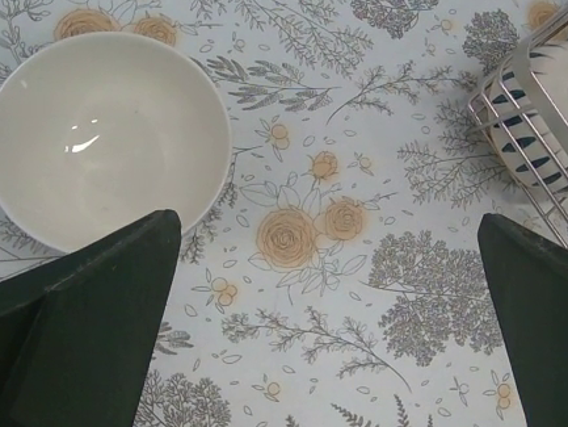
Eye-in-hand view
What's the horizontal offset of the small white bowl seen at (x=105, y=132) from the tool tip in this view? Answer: 14 centimetres to the left, approximately.
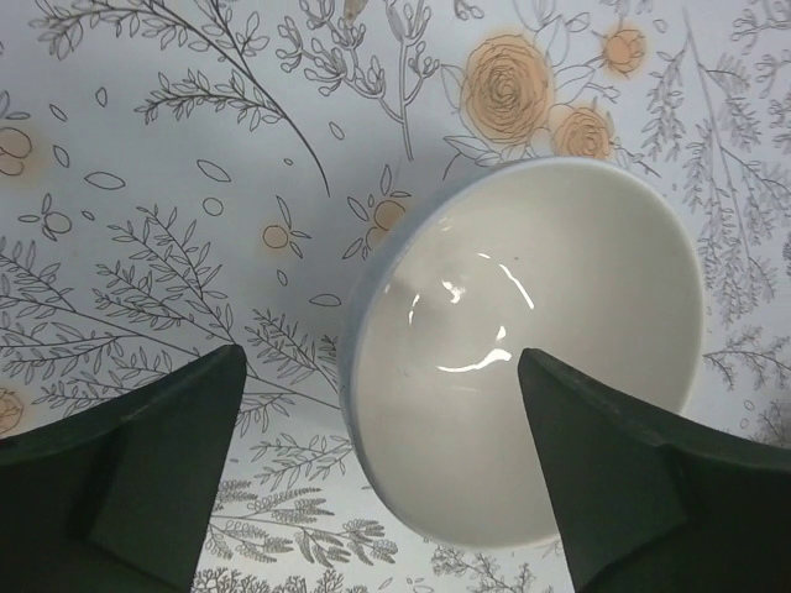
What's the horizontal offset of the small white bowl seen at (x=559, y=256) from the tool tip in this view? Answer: 6 centimetres to the right, approximately.
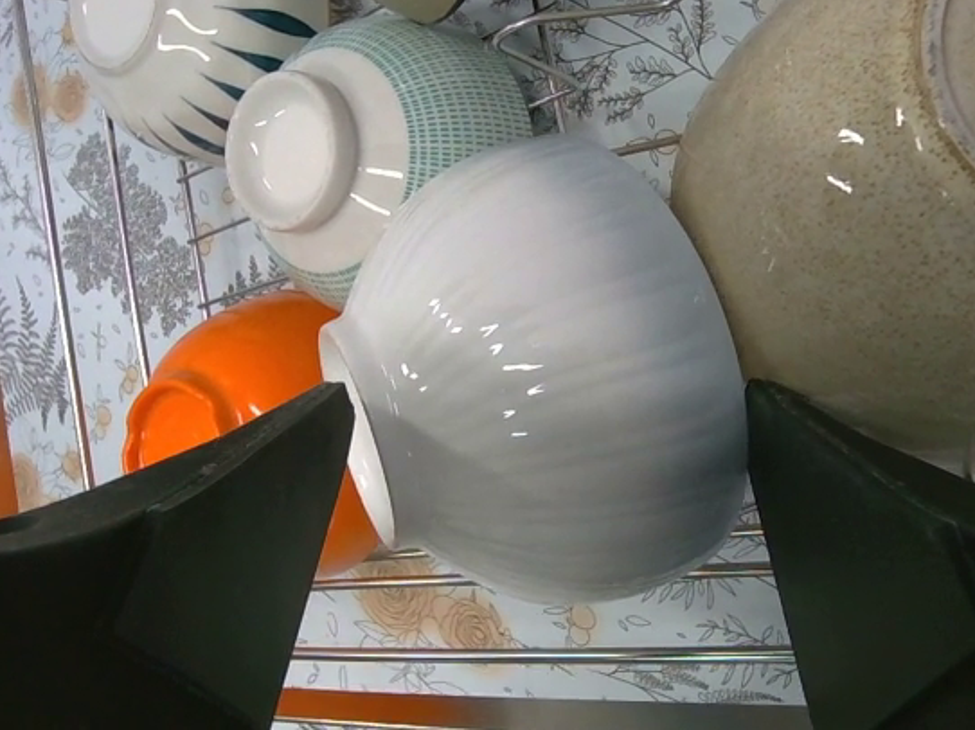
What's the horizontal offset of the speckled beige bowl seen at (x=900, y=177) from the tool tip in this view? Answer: 5 centimetres to the right, approximately.
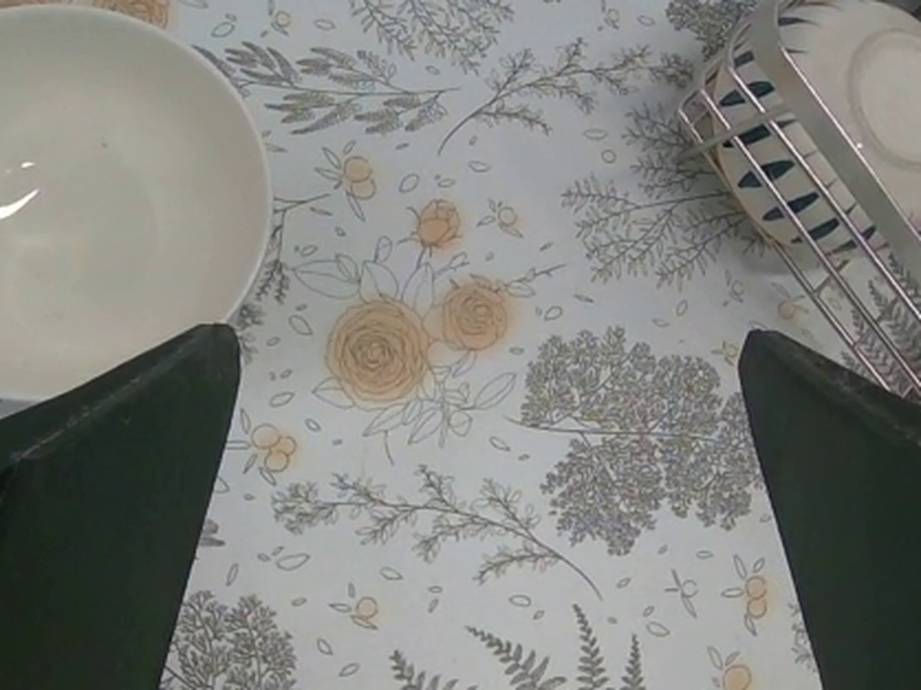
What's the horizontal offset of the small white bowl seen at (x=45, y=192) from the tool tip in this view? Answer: 15 centimetres to the left, approximately.
